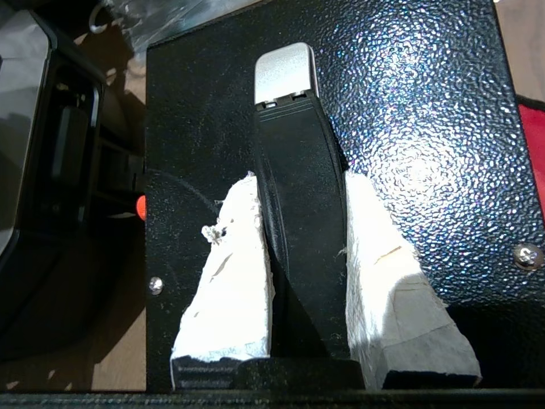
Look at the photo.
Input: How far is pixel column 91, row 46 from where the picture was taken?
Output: about 31.2 inches
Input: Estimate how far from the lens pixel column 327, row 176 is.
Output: about 4.3 inches
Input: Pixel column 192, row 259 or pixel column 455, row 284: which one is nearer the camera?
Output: pixel column 455, row 284
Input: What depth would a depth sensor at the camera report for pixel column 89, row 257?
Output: about 18.5 inches
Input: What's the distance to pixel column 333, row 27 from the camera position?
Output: about 5.7 inches
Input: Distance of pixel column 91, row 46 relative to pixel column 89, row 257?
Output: about 21.7 inches
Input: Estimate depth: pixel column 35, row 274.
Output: about 15.3 inches
